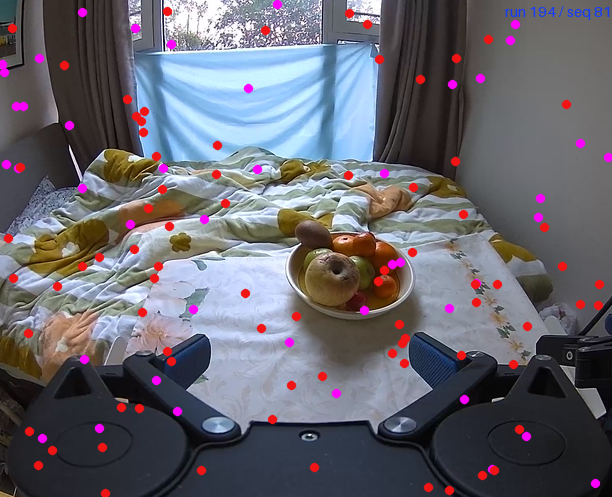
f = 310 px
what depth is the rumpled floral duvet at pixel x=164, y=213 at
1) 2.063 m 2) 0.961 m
2) 0.961 m
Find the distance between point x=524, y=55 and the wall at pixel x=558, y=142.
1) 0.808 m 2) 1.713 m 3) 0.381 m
3) 0.381 m
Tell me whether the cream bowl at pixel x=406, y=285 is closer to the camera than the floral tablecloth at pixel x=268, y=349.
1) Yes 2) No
2) No
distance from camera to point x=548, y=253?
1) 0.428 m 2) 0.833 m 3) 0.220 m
2) 0.833 m
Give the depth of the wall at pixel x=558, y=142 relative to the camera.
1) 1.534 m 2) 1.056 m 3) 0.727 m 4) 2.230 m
3) 0.727 m
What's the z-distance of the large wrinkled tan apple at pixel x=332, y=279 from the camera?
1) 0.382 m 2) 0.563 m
1) 0.382 m
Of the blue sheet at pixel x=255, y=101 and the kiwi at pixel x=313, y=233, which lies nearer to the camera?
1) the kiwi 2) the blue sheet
1) the kiwi
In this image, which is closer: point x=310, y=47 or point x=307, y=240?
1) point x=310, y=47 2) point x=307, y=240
2) point x=307, y=240
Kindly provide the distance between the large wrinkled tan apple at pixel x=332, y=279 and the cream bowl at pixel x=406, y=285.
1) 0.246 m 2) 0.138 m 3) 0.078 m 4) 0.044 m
2) 0.138 m
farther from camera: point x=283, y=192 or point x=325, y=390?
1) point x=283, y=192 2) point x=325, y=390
1) point x=283, y=192
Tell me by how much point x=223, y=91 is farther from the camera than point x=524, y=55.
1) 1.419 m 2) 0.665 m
2) 0.665 m
